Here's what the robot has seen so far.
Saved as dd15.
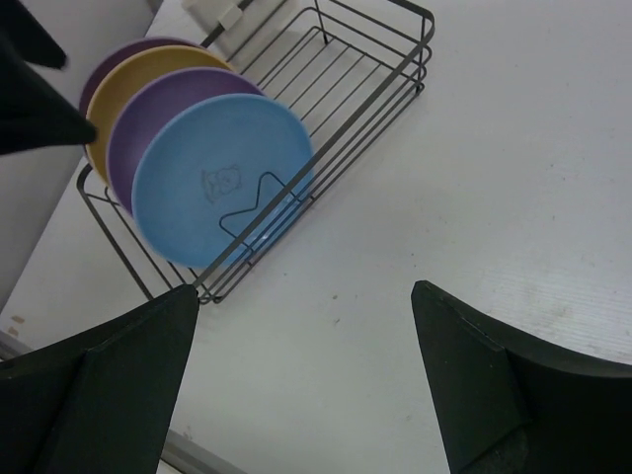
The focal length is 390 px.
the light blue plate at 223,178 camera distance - 40.0 centimetres
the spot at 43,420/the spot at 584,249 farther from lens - The spot at 584,249
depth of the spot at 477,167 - 43.2 centimetres
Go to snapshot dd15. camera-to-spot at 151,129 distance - 37.9 centimetres
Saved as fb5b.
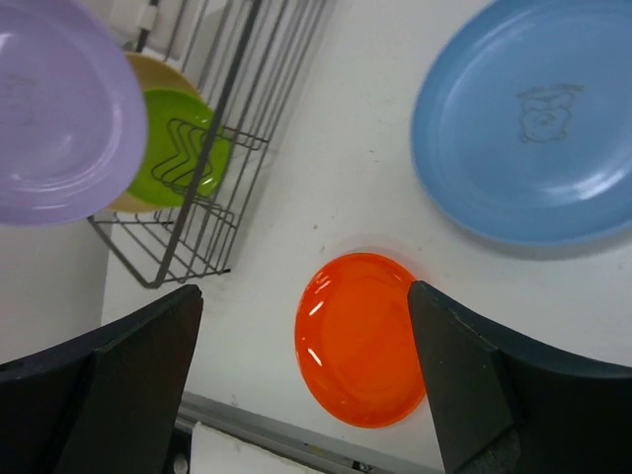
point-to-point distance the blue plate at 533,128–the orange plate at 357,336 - 22.2 centimetres
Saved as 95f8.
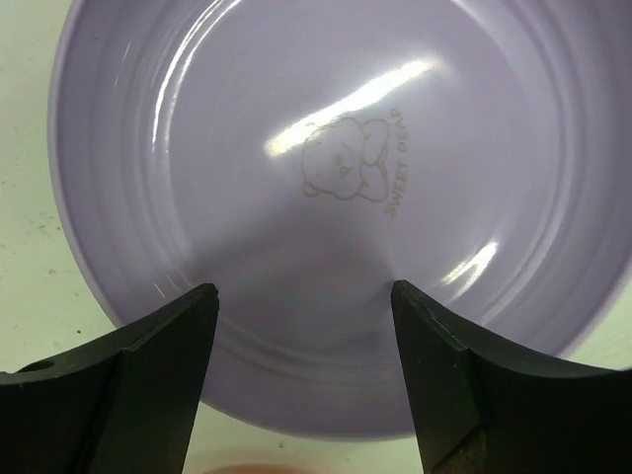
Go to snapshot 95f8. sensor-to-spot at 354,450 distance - 19.1 centimetres
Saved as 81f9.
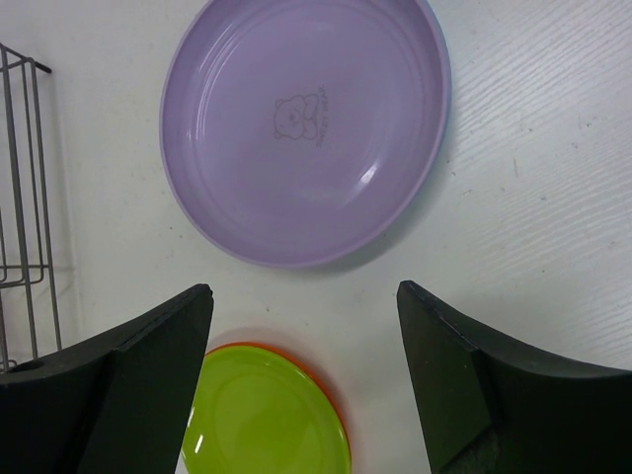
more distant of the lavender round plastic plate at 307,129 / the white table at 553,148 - The lavender round plastic plate
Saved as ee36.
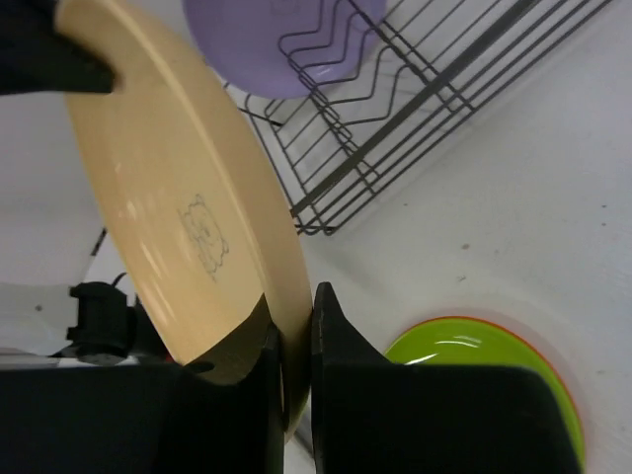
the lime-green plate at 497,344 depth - 27.6 centimetres
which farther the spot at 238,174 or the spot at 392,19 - The spot at 392,19
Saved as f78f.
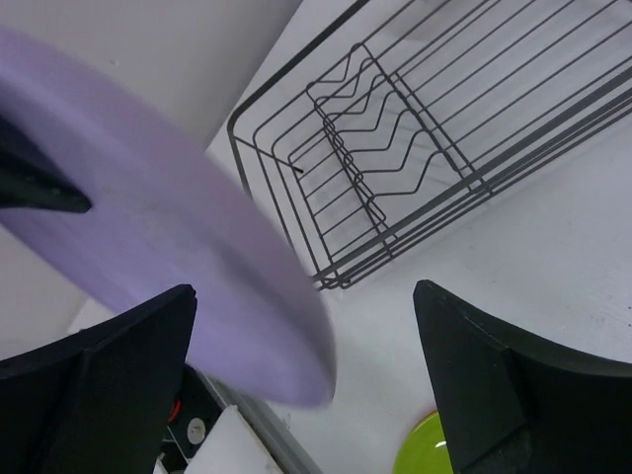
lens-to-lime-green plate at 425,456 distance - 31.5 centimetres
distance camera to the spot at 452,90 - 41.9 centimetres
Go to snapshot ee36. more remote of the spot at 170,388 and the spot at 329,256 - The spot at 329,256
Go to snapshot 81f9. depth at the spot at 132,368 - 8.7 centimetres
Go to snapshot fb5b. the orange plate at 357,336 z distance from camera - 35.8 centimetres
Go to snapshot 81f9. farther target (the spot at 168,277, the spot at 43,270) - The spot at 43,270
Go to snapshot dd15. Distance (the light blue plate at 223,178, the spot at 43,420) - 35.0 centimetres
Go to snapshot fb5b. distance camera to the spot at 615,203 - 24.8 centimetres
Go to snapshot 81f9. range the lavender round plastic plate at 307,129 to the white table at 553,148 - 14.9 centimetres
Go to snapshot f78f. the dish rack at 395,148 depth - 44.5 centimetres
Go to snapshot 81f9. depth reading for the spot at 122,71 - 33.6 centimetres
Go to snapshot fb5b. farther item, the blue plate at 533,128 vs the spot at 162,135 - The spot at 162,135
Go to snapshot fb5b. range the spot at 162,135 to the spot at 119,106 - 19.0 centimetres
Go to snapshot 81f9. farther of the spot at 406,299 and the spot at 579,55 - The spot at 579,55
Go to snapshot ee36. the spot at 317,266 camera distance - 40.7 centimetres
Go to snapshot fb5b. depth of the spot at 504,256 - 29.2 centimetres
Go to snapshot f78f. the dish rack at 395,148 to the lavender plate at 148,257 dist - 32.6 centimetres
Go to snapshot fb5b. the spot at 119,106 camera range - 30.1 centimetres
